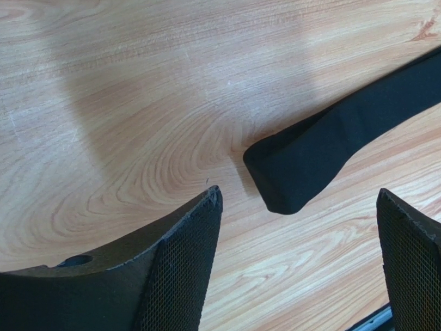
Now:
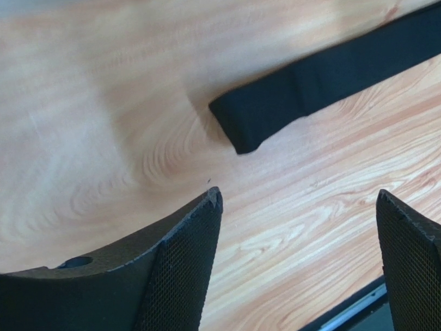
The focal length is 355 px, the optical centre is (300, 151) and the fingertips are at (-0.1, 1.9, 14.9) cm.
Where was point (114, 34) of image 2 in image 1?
[122, 22]
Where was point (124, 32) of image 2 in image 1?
[134, 22]
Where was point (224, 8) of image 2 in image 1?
[251, 5]
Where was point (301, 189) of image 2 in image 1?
[314, 212]
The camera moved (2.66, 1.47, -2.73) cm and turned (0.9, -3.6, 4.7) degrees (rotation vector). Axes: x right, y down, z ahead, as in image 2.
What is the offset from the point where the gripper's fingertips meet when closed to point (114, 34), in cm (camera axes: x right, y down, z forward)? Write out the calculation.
Same point in image 1: (122, 22)
Lens distortion: small
Corrected for the turn = (122, 22) rotated by (-0.9, 3.6, -4.7) degrees = (141, 46)
Parallax in x = 141 - 114 = 27 px
Pixels from centre = 141 - 300 = -159 px
Depth = (focal length * move right - pixels from centre * move ahead) / parallax = (355 * 2.66 - (-159) * (-2.73)) / 27 = (944.3 - 434.07) / 27 = 510.23 / 27 = 18.9 cm
Right of the camera = (x - centre x) * depth / focal length = (114 - 300) * 18.9 / 355 = -9.9 cm
Down from the camera = (y - centre y) * depth / focal length = (34 - 151) * 18.9 / 355 = -6.2 cm
From the fingertips = (right, down, depth) - fingertips = (-9.9, -6.2, 18.9) - (-0.1, 1.9, 14.9) = (-9.8, -8.1, 4.0) cm
If I closed now, would that point be between the fingertips? no
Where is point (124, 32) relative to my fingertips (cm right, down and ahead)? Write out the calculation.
Same point in image 1: (134, 22)
Lens distortion: small
Corrected for the turn = (134, 22) rotated by (-0.9, 3.6, -4.7) degrees = (152, 44)
Parallax in x = 152 - 124 = 28 px
Pixels from centre = 152 - 300 = -148 px
Depth = (focal length * move right - pixels from centre * move ahead) / parallax = (355 * 2.66 - (-148) * (-2.73)) / 28 = (944.3 - 404.04) / 28 = 540.26 / 28 = 19.3 cm
Right of the camera = (x - centre x) * depth / focal length = (124 - 300) * 19.3 / 355 = -9.6 cm
Down from the camera = (y - centre y) * depth / focal length = (32 - 151) * 19.3 / 355 = -6.5 cm
From the fingertips = (right, down, depth) - fingertips = (-9.6, -6.5, 19.3) - (-0.1, 1.9, 14.9) = (-9.5, -8.4, 4.4) cm
If I closed now, would that point be between the fingertips? no
